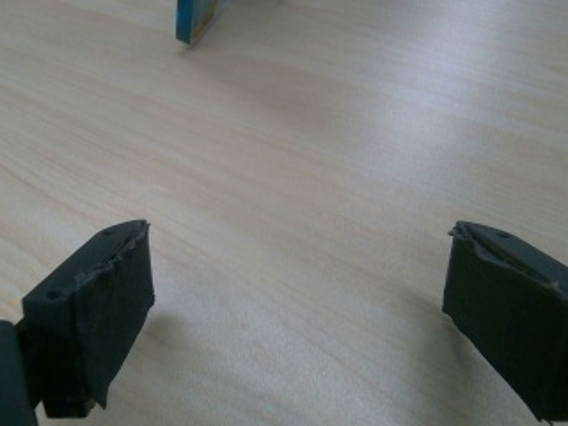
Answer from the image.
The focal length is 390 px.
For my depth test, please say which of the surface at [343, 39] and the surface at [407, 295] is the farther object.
the surface at [343, 39]
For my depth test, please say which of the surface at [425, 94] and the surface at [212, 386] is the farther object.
the surface at [425, 94]
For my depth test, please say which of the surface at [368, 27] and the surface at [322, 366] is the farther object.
the surface at [368, 27]
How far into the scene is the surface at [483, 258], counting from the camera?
8.1 centimeters
